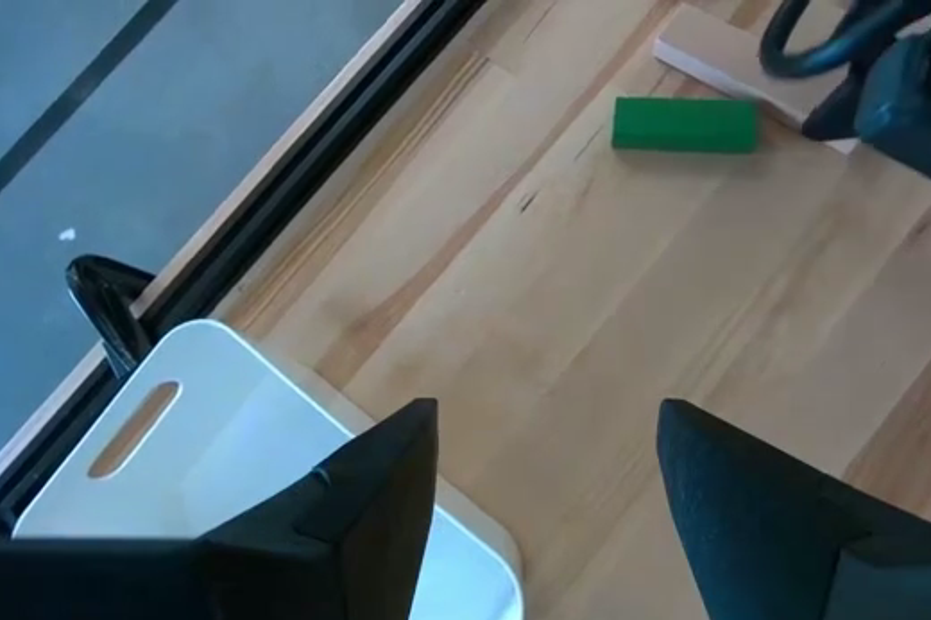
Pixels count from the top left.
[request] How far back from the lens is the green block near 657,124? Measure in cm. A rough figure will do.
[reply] Looks like 31 centimeters.
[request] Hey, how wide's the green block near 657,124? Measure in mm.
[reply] Around 28 millimeters across.
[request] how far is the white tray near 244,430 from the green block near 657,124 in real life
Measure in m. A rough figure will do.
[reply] roughly 0.28 meters
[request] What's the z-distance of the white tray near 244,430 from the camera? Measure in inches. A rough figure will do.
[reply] Its depth is about 13 inches.
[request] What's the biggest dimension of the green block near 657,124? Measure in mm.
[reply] I'd put the green block near 657,124 at 75 millimeters.
